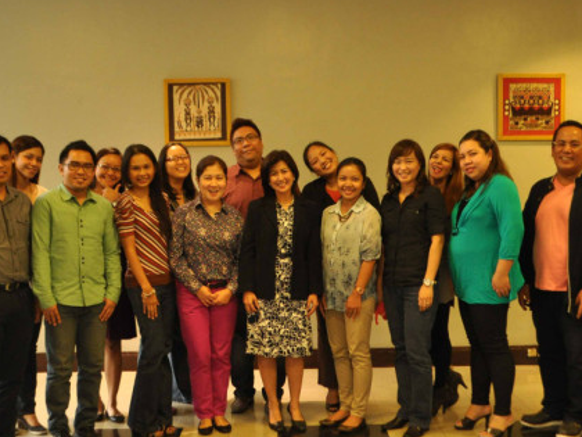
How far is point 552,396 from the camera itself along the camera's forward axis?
355 cm

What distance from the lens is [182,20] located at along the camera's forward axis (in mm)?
4830

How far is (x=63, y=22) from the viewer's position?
4.84 meters

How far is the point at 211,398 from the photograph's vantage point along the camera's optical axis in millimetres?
3564

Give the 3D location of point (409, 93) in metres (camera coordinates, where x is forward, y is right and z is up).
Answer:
(4.87, 0.85, 0.90)

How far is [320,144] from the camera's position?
3.70 m

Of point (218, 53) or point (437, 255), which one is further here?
point (218, 53)

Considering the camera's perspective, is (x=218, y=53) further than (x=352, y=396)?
Yes

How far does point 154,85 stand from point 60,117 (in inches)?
28.1

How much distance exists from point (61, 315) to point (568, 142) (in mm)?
2572

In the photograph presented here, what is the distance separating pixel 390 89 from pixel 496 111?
30.8 inches

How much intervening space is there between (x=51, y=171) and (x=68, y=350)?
2058 mm

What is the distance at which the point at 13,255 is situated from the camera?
308 centimetres

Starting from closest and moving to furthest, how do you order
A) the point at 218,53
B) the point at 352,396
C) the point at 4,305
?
the point at 4,305
the point at 352,396
the point at 218,53

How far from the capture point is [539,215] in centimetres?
344

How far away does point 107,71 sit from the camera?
4.87m

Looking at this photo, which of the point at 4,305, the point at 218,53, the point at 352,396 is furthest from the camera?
the point at 218,53

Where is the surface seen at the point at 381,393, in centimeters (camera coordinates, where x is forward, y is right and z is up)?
(427, 57, -109)

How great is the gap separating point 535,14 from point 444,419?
9.62 feet

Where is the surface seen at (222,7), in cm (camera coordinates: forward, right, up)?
(482, -49, 150)

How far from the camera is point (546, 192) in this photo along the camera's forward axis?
3.46 m

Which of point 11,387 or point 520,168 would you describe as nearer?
point 11,387

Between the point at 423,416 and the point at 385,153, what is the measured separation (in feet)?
6.78
